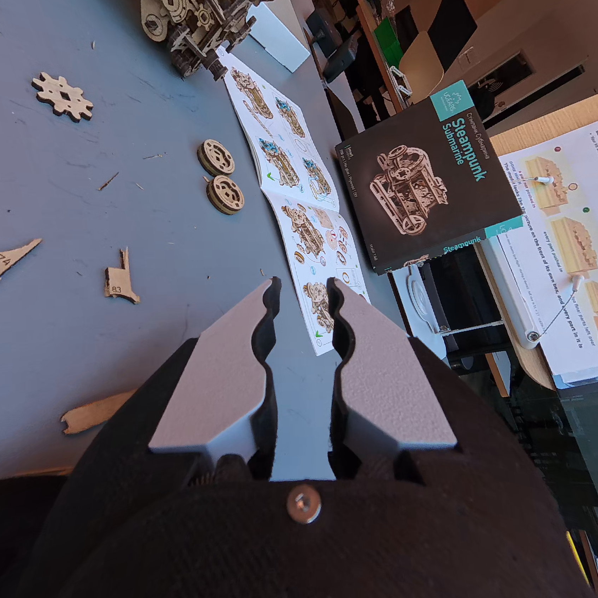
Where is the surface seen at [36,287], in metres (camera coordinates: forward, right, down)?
(0.114, -0.101, -0.004)

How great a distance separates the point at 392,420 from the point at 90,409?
0.361 ft

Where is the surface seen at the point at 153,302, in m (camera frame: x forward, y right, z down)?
(0.146, -0.073, 0.002)

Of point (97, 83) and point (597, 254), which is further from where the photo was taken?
point (597, 254)

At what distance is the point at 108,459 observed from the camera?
6.1 cm

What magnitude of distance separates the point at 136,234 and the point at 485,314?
1259 millimetres

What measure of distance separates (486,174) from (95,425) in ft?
1.348

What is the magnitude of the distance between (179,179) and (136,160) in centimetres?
2.5

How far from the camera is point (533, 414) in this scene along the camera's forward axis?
3.419 m

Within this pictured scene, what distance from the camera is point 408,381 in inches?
3.02

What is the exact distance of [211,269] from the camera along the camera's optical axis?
18.2 cm

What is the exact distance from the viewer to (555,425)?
326.2 centimetres

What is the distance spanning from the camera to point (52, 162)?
0.134m

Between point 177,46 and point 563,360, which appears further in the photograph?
point 563,360

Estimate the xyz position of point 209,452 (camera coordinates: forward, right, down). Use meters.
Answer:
(0.063, -0.019, 0.034)

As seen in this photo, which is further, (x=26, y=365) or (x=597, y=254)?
(x=597, y=254)

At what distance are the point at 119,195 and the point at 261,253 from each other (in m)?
0.098

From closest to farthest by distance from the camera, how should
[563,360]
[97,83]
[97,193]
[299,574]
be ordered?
[299,574]
[97,193]
[97,83]
[563,360]

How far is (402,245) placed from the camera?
354 millimetres

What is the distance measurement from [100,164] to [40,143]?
0.073ft

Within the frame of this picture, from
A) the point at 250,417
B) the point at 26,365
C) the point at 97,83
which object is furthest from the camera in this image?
the point at 97,83

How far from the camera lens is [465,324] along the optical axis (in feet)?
3.814

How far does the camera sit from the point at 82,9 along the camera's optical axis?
17.6cm
